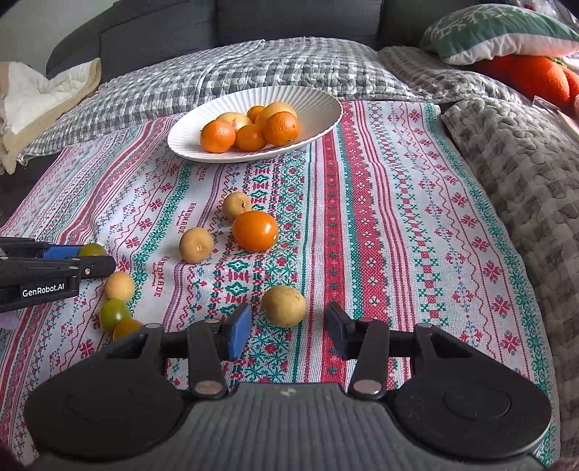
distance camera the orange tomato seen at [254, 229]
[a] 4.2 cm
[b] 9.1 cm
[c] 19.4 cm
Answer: c
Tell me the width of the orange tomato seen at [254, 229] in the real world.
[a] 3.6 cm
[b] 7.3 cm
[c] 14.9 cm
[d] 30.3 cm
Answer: a
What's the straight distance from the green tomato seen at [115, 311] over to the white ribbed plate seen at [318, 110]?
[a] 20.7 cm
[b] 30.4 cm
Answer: b
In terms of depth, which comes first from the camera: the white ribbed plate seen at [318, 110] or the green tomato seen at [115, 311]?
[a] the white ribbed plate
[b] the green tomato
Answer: b
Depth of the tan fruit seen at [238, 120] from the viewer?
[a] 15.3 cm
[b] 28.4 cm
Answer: b
